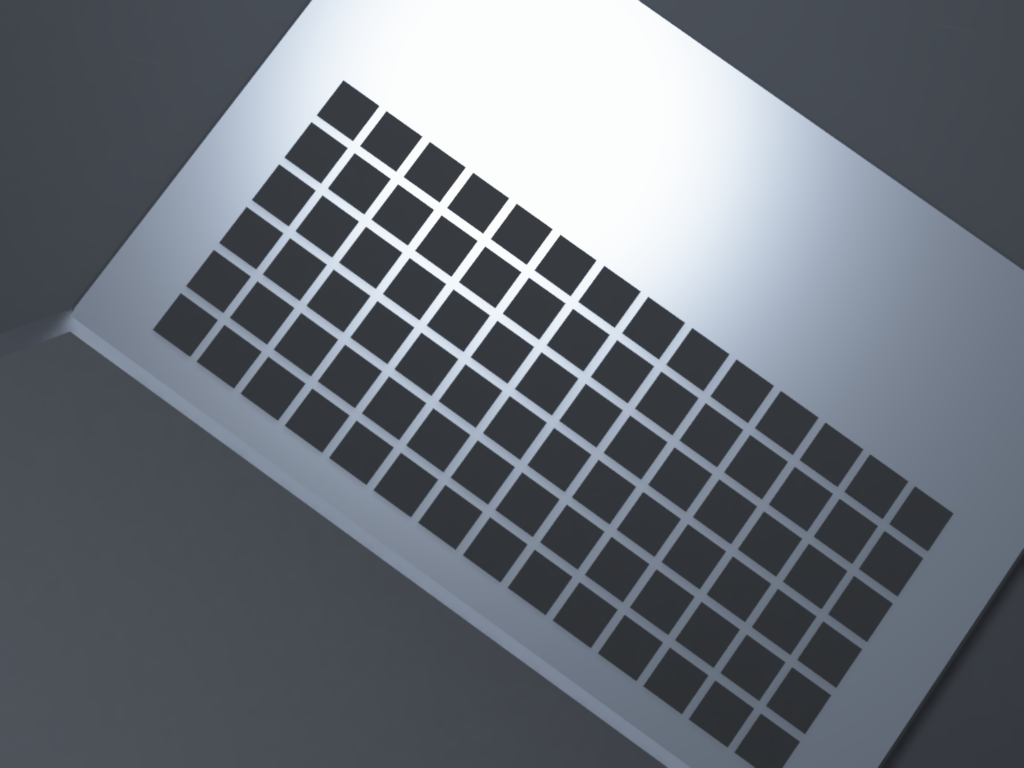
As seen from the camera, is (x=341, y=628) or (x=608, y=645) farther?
(x=608, y=645)

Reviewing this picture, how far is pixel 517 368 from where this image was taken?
0.410 metres

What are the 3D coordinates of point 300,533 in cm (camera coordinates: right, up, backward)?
(-6.8, -4.8, -38.0)

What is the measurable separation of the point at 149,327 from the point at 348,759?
0.177m

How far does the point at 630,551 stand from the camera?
0.405 m

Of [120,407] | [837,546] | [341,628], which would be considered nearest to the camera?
[341,628]

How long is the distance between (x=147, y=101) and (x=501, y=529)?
0.664ft

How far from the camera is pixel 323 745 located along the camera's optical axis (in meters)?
0.308

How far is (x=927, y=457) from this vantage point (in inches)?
16.20

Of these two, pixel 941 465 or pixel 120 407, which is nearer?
pixel 120 407

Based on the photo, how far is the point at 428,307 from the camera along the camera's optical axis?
0.412 meters

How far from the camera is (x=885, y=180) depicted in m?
0.421

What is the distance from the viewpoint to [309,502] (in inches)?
15.72

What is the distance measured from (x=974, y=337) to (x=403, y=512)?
21.0cm

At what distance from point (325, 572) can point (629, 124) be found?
0.189m

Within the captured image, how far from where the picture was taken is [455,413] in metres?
0.409

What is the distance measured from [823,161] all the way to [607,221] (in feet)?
0.265

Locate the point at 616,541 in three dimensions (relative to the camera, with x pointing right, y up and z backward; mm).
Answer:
(36, -54, -405)

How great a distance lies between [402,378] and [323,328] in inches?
1.29

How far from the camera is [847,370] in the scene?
0.414 m

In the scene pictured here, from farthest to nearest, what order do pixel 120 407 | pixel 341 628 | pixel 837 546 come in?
pixel 837 546 → pixel 120 407 → pixel 341 628

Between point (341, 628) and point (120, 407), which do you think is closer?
point (341, 628)

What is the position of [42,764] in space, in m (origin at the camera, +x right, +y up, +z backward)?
(-0.101, -0.082, -0.254)
